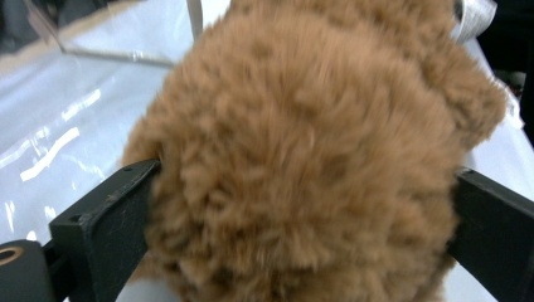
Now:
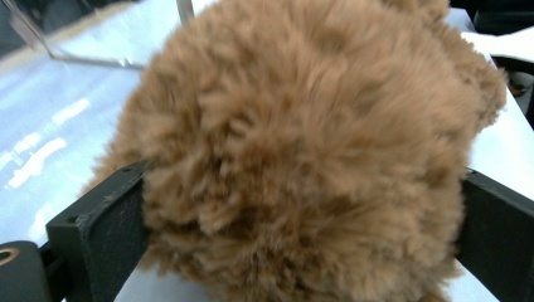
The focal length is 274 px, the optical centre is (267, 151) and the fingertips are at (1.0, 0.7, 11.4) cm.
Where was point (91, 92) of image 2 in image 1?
[101, 85]
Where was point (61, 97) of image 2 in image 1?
[72, 90]
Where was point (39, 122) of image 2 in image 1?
[55, 112]
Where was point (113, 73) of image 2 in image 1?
[124, 67]
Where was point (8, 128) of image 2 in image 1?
[26, 118]
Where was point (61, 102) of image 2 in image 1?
[73, 94]
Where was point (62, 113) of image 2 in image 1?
[75, 104]
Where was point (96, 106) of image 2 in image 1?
[107, 98]
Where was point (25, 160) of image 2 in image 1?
[44, 147]
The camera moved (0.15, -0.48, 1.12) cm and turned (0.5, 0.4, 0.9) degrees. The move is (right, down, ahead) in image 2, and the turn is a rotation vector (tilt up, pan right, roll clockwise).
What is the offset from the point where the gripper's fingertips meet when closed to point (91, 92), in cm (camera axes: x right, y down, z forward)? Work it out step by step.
Same point in image 1: (101, 85)
Lens distortion: small
Corrected for the turn = (101, 85) rotated by (-0.5, -0.4, -0.9) degrees = (98, 90)
Disparity in x = 98 - 91 = 7 px, too small to triangulate
Estimated depth ≈ 26.5 cm
Right of the camera ≈ -17.2 cm
Down from the camera ≈ -5.7 cm
From the fingertips = (right, down, depth) - fingertips = (-17.2, -5.7, 26.5) - (1.0, 0.7, 11.4) = (-18.2, -6.4, 15.1) cm
Would the fingertips close on that exact spot? no
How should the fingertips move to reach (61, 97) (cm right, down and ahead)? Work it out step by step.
Same point in image 1: (72, 90)
Lens distortion: small
Corrected for the turn = (72, 90) rotated by (-0.5, -0.4, -0.9) degrees = (69, 95)
Disparity in x = 69 - 61 = 8 px, too small to triangulate
Estimated depth ≈ 26.1 cm
Right of the camera ≈ -19.9 cm
Down from the camera ≈ -5.2 cm
From the fingertips = (right, down, depth) - fingertips = (-19.9, -5.2, 26.1) - (1.0, 0.7, 11.4) = (-20.9, -5.9, 14.7) cm
Would the fingertips close on that exact spot? no
